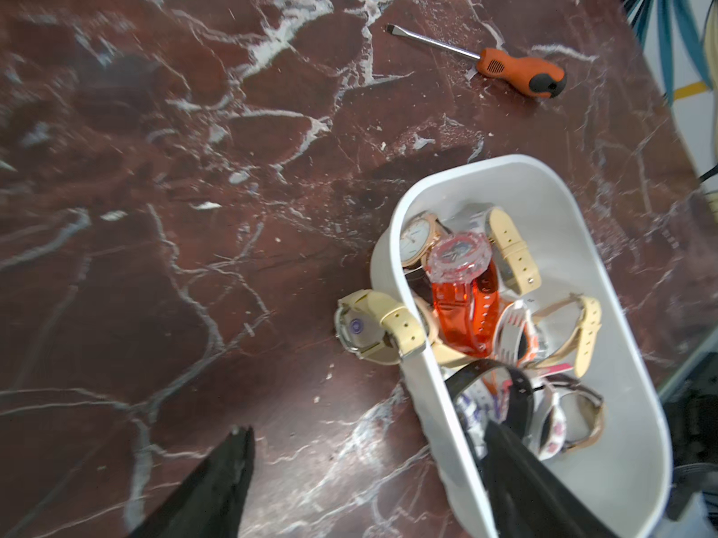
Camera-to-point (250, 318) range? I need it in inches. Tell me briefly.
7.6 in from the camera.
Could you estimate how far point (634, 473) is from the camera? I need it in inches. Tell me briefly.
Roughly 8.5 in from the viewpoint.
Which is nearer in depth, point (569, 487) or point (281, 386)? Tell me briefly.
Looks like point (281, 386).
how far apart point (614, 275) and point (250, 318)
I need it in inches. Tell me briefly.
It comes to 14.7 in.
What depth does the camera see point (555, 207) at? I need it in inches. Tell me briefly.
Approximately 9.0 in.
